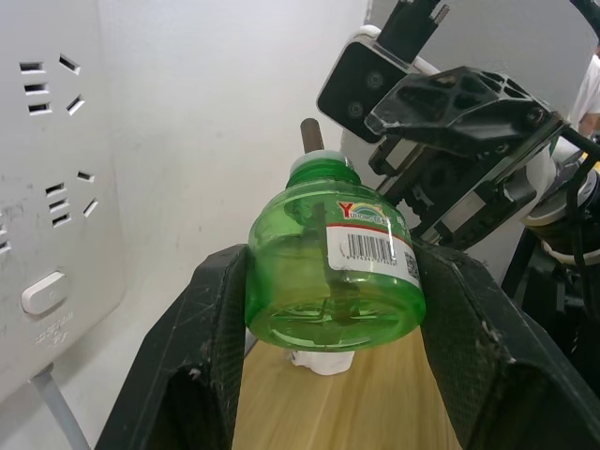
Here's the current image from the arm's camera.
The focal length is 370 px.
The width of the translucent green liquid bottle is 39 mm.
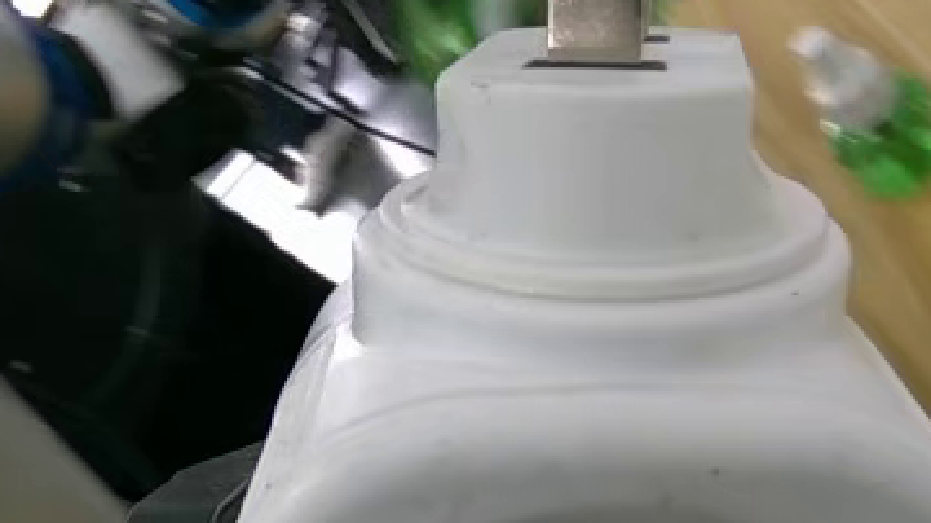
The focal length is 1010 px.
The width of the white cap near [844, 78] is 27 mm.
